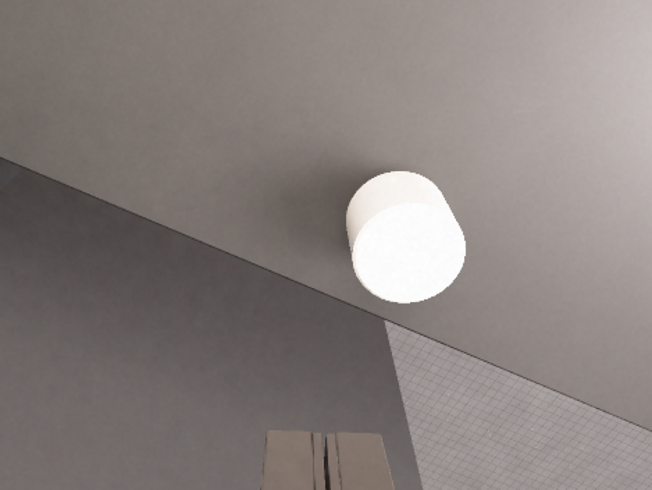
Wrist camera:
Estimate the true distance between the cylinder near column 403, row 237 and the spot at column 234, row 114. 9.9 cm
Estimate the true distance between the spot at column 188, row 95 and the spot at column 173, row 56. 1.9 cm
Estimate the true distance between the spot at column 32, row 426 and the spot at column 424, row 222. 37.8 cm
Estimate the true distance between the spot at column 142, row 114 and the spot at column 291, row 231. 9.4 cm
Estimate the camera's range to the cylinder near column 403, row 237. 29.8 cm
distance camera the spot at column 234, row 114 31.3 cm
Range to the spot at column 173, row 56? 30.0 cm
Depth estimate for the spot at column 424, row 222, please. 29.5 cm
